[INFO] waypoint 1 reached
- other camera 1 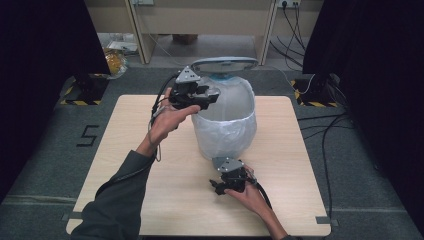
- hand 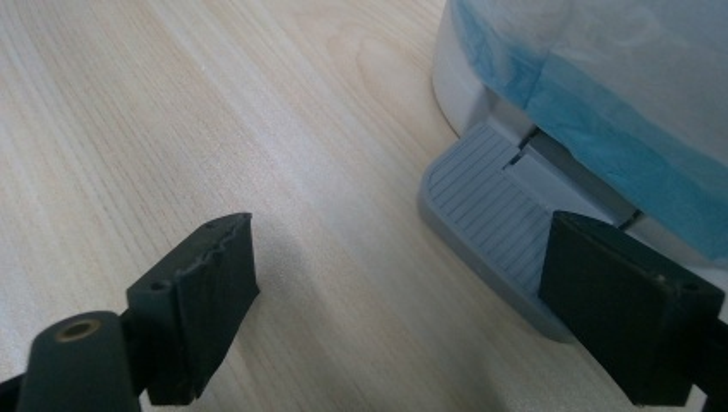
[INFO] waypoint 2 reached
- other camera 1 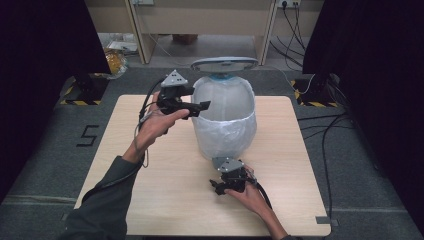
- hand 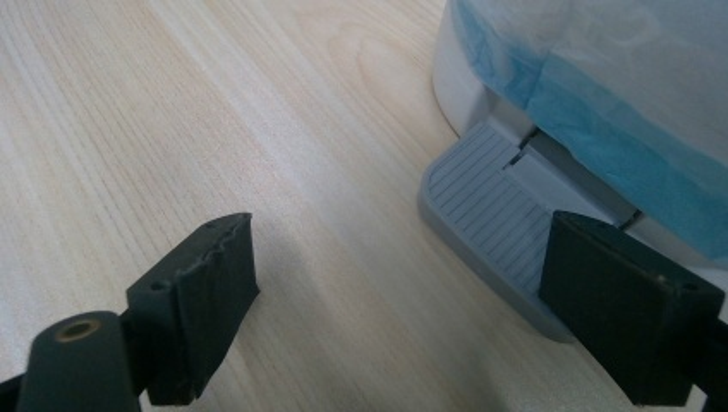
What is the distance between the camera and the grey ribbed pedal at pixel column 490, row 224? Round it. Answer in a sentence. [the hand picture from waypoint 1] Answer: The camera's distance to the grey ribbed pedal at pixel column 490, row 224 comes out to 4 inches.
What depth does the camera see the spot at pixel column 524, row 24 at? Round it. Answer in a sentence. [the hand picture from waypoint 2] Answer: From where the picture was taken, the spot at pixel column 524, row 24 is about 3 inches away.
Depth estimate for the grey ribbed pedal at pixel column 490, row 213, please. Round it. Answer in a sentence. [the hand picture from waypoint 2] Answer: The grey ribbed pedal at pixel column 490, row 213 is at a depth of 4 inches.
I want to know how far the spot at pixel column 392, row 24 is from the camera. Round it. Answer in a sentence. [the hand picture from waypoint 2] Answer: The z-distance from the camera to the spot at pixel column 392, row 24 is 7 inches.
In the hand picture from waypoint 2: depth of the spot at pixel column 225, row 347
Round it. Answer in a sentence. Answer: The spot at pixel column 225, row 347 is at a depth of 3 inches.
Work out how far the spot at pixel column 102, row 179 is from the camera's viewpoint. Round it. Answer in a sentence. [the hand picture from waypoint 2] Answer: The spot at pixel column 102, row 179 appears at a camera distance of 4 inches.
